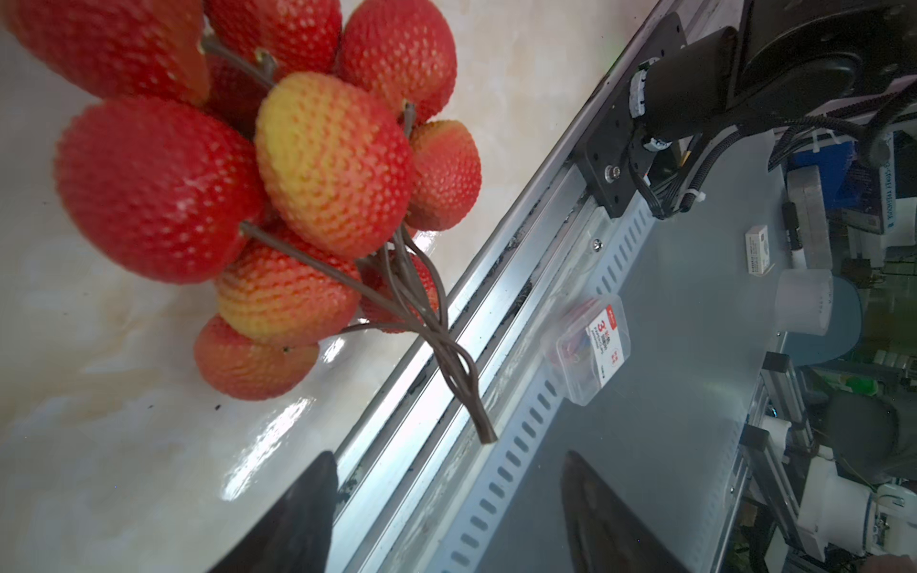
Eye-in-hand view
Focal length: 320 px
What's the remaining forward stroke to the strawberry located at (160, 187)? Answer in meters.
roughly 0.005 m
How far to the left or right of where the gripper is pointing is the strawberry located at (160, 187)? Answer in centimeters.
5.7 cm left
